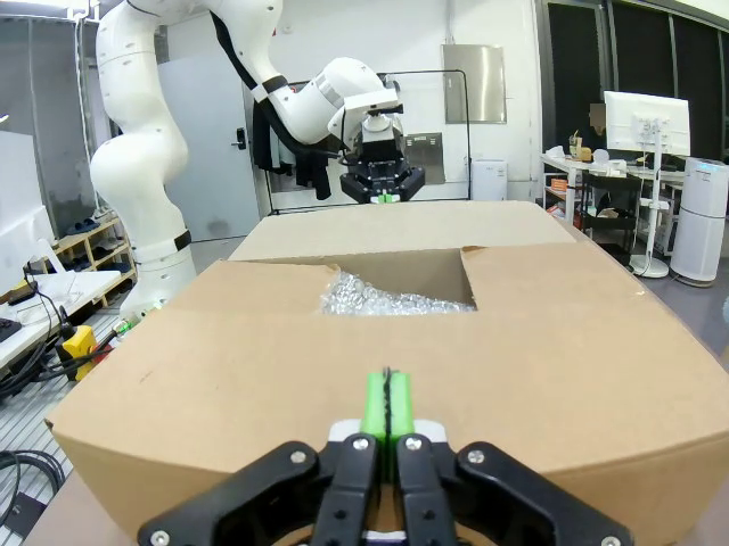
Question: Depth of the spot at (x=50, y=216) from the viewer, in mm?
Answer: 2490 millimetres.

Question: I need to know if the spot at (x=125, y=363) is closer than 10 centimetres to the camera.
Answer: No.

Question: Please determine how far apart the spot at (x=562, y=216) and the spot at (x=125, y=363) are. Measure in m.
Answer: 3.152 metres.

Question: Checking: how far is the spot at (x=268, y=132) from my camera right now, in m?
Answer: 3.746 metres.

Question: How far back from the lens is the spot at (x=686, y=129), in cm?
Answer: 231.3 centimetres.

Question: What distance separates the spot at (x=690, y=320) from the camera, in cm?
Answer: 186.5 centimetres.

